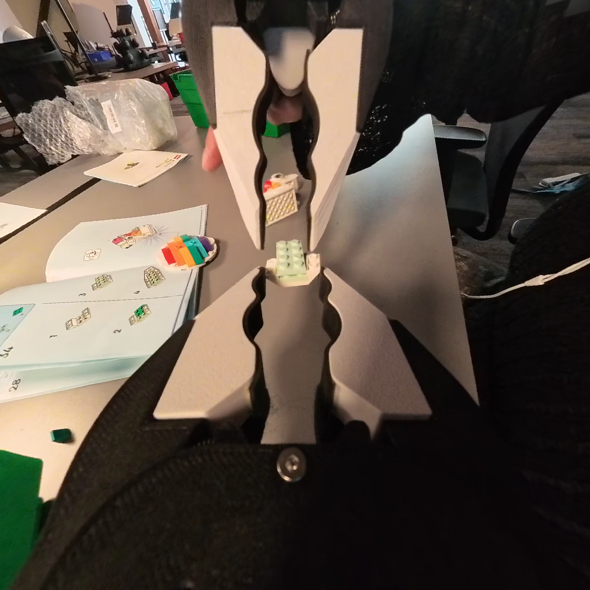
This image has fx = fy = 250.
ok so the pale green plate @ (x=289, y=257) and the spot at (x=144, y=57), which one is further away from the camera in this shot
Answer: spot at (x=144, y=57)
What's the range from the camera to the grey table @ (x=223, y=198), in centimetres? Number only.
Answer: 36.8
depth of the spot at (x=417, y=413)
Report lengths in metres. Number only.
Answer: 0.064
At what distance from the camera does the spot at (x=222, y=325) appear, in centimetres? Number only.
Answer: 9.1
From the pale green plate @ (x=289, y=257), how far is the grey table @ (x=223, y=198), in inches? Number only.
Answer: 10.7
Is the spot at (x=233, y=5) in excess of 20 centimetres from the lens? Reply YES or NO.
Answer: NO
